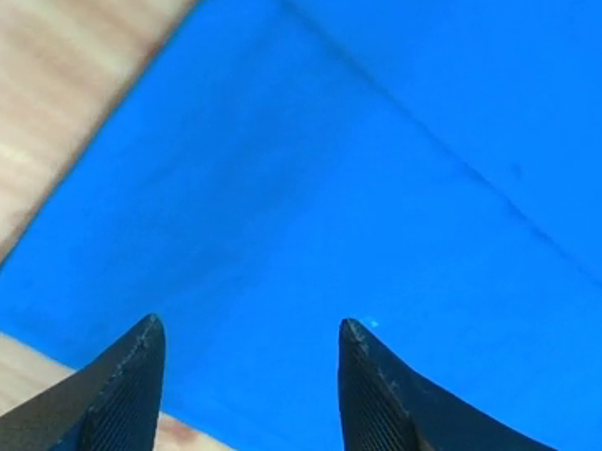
To center on the blue cloth @ (x=458, y=116), the arm must translate right.
Only counting the approach direction, the blue cloth @ (x=458, y=116) is forward of the fingertip plane by 153 mm.
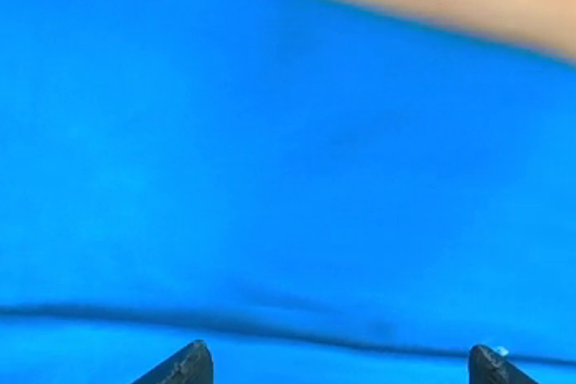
Only counting the approach direction, the blue cloth @ (x=329, y=189) is forward of the fingertip plane by 106 mm.
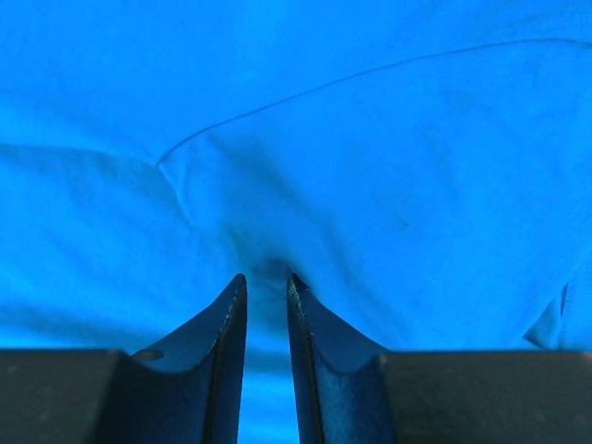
Only counting the approach direction, the blue cloth @ (x=389, y=151) is forward of the fingertip plane by 36 mm.
